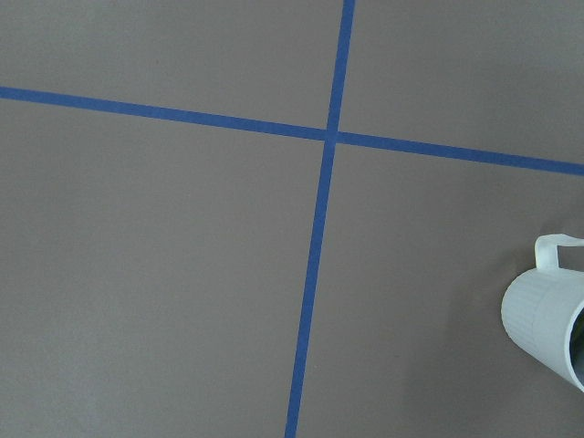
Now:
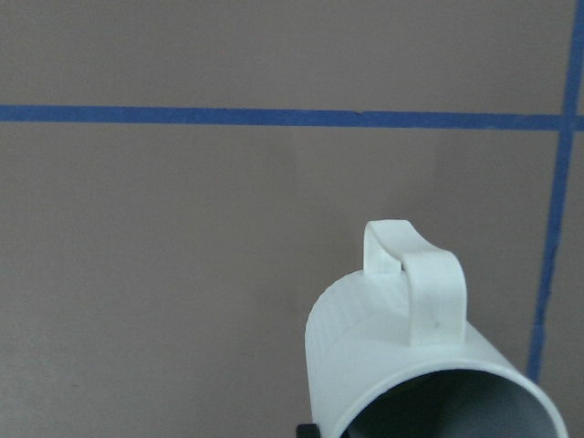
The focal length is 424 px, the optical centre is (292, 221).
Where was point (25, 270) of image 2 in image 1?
[377, 258]
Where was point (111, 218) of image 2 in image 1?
[449, 227]
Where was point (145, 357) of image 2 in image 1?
[453, 337]
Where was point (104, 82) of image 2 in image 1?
[463, 131]
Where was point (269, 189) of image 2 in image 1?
[567, 220]
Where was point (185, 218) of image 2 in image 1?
[503, 234]
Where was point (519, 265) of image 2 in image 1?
out of view
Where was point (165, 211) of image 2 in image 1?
[489, 227]
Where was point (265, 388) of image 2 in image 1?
[541, 375]
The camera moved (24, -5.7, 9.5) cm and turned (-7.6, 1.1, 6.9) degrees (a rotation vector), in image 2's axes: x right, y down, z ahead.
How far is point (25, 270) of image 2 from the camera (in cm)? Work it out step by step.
Match in image 1: (377, 258)
Lens distortion: small
Without the rotation = (377, 258) rotated by (7.6, -1.1, -6.9) degrees = (369, 192)
Shift in x = 369 − 25 = 344 px
Pixels from centre = 369 − 292 = 77 px
Depth = (focal length × move right − pixels from centre × move ahead) ÷ shift = (424 × 24 − 77 × 9.5) ÷ 344 = (10176 − 731.5) ÷ 344 = 9444.5 ÷ 344 = 27.5 cm
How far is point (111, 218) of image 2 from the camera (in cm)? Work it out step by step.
Match in image 1: (449, 227)
Lens distortion: small
Without the rotation = (449, 227) rotated by (7.6, -1.1, -6.9) degrees = (438, 152)
Shift in x = 438 − 111 = 327 px
Pixels from centre = 438 − 292 = 146 px
Depth = (focal length × move right − pixels from centre × move ahead) ÷ shift = (424 × 24 − 146 × 9.5) ÷ 327 = (10176 − 1387) ÷ 327 = 8789 ÷ 327 = 26.9 cm
